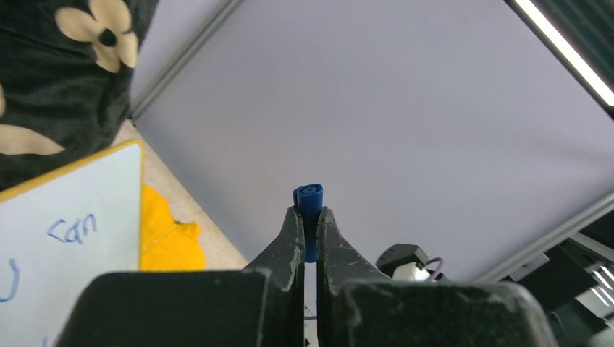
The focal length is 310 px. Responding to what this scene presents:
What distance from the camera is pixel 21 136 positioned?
38.0 cm

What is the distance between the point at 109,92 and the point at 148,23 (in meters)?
0.114

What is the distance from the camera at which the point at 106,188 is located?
0.387 meters

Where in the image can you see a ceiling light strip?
(561,45)

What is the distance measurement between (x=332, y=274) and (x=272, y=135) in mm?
849

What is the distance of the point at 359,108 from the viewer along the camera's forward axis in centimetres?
84.4

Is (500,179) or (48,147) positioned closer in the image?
(48,147)

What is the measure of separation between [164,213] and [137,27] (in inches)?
15.09

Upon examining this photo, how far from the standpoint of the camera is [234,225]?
0.965 m

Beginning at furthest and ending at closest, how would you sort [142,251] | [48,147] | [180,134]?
[180,134] → [142,251] → [48,147]

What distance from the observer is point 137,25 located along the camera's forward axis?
412 mm

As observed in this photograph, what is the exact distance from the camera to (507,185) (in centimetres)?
79.6

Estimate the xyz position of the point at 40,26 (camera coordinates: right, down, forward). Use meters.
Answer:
(-0.296, -0.160, 0.336)

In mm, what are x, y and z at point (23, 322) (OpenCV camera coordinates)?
(-281, 145, 302)

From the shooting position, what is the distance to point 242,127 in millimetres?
918

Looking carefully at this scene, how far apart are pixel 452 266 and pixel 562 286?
1.029ft

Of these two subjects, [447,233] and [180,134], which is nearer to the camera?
[447,233]

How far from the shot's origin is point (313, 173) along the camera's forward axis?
89.4 cm
